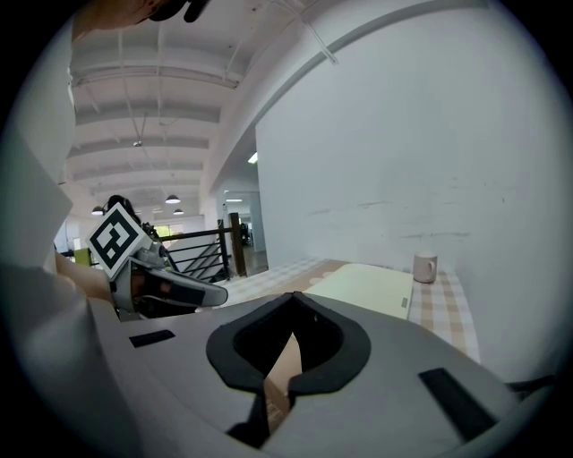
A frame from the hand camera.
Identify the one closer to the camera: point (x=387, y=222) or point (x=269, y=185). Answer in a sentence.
The nearer one is point (x=387, y=222).
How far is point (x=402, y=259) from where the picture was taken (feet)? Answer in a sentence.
Its depth is about 1.5ft.
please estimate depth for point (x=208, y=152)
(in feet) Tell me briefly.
About 12.4ft.
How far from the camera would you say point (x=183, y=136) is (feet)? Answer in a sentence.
It's roughly 9.4ft from the lens.
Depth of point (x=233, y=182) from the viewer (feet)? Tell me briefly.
Roughly 14.3ft from the viewpoint.
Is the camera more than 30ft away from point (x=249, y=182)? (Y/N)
N
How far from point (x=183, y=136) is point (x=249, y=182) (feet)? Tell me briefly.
Somewhere around 8.6ft.
